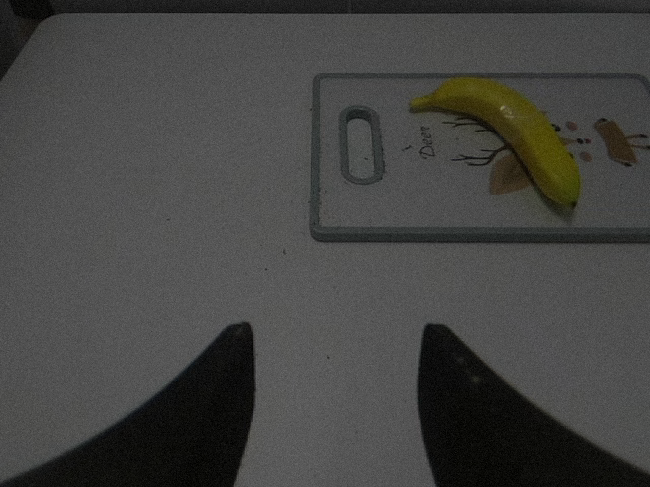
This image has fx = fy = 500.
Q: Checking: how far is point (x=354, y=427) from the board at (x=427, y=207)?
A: 19.5 cm
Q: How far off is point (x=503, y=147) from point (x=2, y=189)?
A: 46.2 cm
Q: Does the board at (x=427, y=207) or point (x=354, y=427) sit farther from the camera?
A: the board at (x=427, y=207)
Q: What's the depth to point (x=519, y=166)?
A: 45.5 cm
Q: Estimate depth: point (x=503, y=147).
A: 47.2 cm
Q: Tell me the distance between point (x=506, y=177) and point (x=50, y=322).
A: 39.0 cm
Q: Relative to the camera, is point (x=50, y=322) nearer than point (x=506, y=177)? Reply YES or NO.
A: YES
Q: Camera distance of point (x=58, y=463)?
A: 6.5 cm
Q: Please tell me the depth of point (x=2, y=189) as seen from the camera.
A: 45.5 cm
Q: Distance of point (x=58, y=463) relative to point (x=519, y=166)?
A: 45.1 cm
